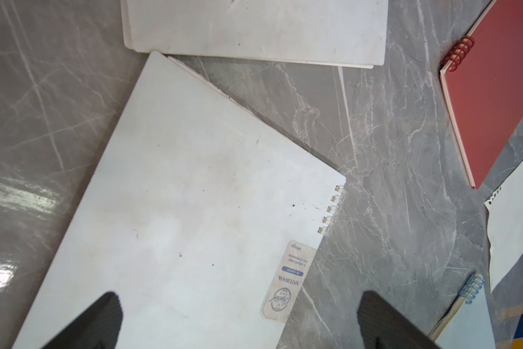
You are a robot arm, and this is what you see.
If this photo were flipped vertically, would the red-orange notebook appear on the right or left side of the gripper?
right
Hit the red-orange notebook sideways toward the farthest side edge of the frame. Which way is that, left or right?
left
